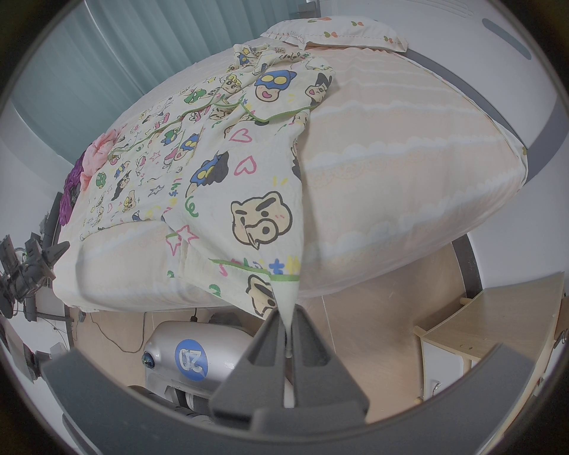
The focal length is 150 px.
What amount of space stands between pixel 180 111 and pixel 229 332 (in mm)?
479

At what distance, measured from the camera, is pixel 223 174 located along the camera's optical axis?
12.2cm

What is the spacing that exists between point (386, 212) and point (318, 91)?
173 millimetres

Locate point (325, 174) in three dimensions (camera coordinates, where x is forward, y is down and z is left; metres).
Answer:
(0.126, -0.046, -0.036)

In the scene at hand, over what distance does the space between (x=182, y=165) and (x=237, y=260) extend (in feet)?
0.472

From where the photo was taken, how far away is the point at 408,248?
12.7cm

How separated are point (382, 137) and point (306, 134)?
0.083 m

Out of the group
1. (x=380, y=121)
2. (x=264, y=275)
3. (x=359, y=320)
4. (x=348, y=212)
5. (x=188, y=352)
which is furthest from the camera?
(x=359, y=320)

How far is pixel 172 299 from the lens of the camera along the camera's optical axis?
14.3 cm

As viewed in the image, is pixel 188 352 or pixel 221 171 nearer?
pixel 221 171

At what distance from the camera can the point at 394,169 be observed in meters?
0.120

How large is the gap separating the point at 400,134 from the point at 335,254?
0.156m

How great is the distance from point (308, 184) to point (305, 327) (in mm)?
104

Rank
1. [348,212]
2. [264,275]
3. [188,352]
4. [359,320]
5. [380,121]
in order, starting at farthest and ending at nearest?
[359,320]
[188,352]
[380,121]
[348,212]
[264,275]

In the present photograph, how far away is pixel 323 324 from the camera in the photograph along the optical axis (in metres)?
0.441

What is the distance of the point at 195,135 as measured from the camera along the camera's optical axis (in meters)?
0.175

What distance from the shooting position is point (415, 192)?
113 mm

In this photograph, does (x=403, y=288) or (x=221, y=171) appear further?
(x=403, y=288)

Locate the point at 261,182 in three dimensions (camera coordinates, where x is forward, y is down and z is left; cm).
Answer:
(11.0, -3.4, 1.6)

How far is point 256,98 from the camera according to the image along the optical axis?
0.146 metres

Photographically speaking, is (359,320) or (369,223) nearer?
(369,223)

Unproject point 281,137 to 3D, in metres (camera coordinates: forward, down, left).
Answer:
(0.119, -0.077, 0.002)

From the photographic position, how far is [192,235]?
114 mm
